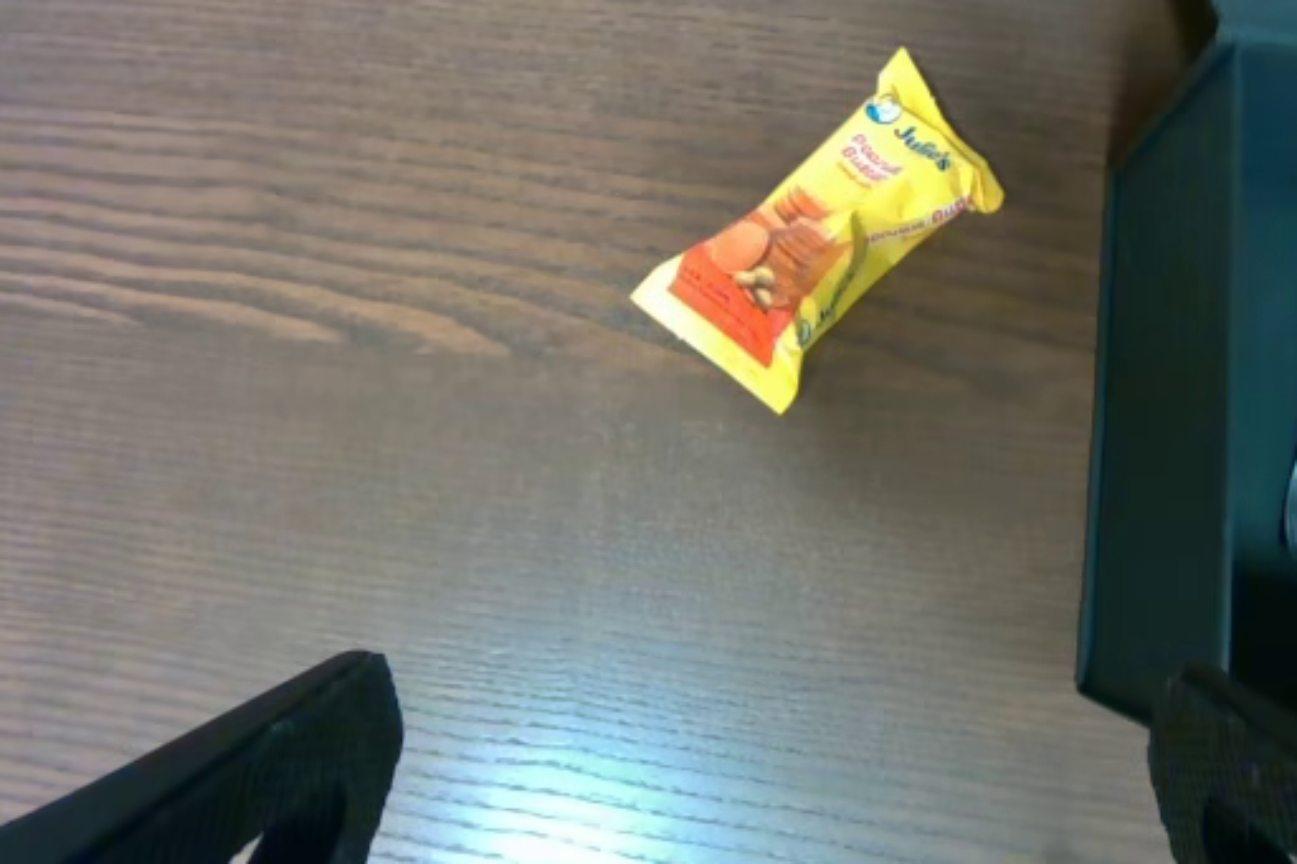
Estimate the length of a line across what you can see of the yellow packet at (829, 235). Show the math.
True size: about 10.9 cm
Endpoints: (705, 353), (946, 125)
Apparent size = sqrt((946 - 705)^2 + (353 - 125)^2) = 332 px
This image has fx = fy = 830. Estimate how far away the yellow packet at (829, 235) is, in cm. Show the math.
Depth = focal length * true size / apparent size = 830 * 10.9 / 332 = 27.2 cm
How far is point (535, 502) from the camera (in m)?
0.277
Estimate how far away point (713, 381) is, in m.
0.283
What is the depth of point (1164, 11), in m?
0.305
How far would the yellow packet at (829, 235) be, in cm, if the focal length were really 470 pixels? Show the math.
Depth = focal length * true size / apparent size = 470 * 10.9 / 332 = 15.4 cm
